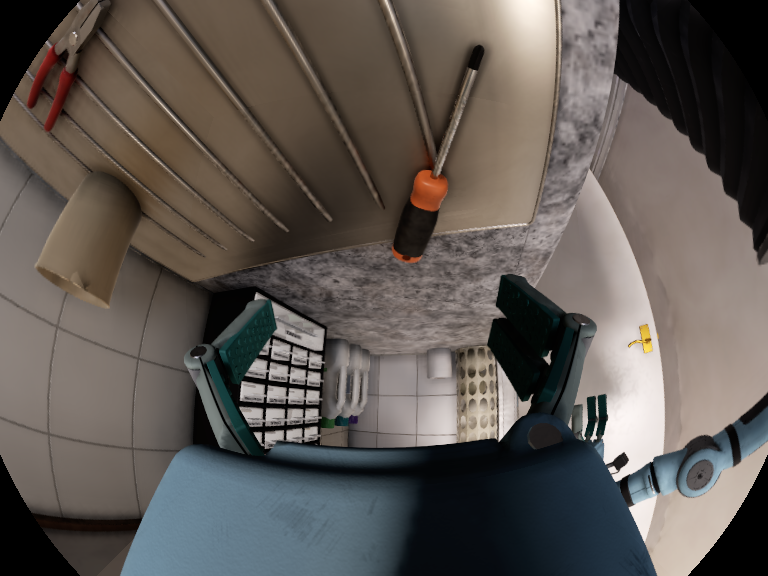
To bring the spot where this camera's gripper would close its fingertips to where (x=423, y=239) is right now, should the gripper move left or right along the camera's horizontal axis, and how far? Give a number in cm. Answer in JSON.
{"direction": "right", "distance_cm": 3.5}

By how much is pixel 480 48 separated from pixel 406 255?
0.194 m

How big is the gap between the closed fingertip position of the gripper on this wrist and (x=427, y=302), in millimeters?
327

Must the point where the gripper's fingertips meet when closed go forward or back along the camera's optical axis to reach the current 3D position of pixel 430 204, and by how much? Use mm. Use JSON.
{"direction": "forward", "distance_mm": 53}

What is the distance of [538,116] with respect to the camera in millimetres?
119

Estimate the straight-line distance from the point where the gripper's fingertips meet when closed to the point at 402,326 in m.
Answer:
0.478

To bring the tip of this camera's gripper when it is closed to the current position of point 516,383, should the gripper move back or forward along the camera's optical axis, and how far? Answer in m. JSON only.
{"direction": "back", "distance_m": 0.030}

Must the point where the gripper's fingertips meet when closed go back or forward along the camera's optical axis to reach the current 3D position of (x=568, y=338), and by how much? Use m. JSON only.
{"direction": "back", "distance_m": 0.064}

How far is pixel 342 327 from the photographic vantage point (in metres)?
0.625

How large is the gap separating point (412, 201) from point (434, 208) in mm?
18

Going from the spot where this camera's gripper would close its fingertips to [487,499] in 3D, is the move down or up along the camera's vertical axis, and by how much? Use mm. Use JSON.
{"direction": "down", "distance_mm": 16}

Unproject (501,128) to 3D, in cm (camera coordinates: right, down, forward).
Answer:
(8.0, -10.9, 13.5)

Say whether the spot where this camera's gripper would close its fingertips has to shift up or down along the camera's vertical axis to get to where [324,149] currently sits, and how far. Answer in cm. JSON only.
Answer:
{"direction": "up", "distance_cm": 11.6}

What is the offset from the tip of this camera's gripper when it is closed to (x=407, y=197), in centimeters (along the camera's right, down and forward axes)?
(2.1, -9.3, 8.2)

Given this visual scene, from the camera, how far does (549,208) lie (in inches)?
8.06

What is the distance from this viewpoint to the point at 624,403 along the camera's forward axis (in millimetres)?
525

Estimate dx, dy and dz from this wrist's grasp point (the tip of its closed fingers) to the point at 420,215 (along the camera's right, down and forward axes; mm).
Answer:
(29, -71, 64)

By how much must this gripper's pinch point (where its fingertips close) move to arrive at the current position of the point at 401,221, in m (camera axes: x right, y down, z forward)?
(0.015, -0.071, 0.081)

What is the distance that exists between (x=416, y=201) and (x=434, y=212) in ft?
0.057

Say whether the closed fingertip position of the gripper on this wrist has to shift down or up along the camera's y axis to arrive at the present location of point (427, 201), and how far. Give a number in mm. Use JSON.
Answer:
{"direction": "up", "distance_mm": 79}
